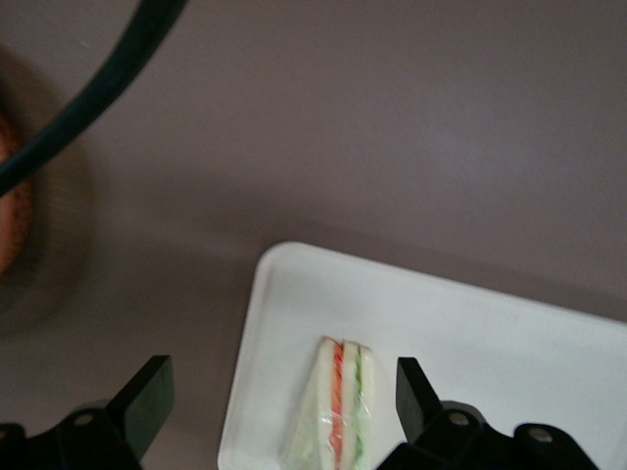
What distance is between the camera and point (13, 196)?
305 mm

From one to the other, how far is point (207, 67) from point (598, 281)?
1.239ft

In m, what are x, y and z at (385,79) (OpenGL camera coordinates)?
(0.056, 0.130, -0.307)

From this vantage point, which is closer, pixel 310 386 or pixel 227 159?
pixel 227 159

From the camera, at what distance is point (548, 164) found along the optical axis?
308 millimetres

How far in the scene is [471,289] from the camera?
0.33m

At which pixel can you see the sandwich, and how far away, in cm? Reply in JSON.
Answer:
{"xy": [337, 410], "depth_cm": 31.8}

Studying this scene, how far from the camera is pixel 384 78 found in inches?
12.09

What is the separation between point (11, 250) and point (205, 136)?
0.19 metres

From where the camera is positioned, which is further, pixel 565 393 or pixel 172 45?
pixel 565 393

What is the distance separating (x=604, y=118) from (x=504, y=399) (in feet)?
0.83

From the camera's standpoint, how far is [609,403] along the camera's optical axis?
0.34 meters

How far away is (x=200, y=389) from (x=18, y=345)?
19.3cm

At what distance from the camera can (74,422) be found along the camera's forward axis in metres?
0.10

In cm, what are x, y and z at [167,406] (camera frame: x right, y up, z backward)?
(-5.5, -6.2, -14.0)

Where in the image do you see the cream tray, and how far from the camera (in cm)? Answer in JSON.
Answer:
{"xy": [489, 333], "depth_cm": 33.7}

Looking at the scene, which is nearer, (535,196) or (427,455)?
(427,455)

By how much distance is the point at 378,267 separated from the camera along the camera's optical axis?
334mm

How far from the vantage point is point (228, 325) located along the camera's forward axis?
0.36 m
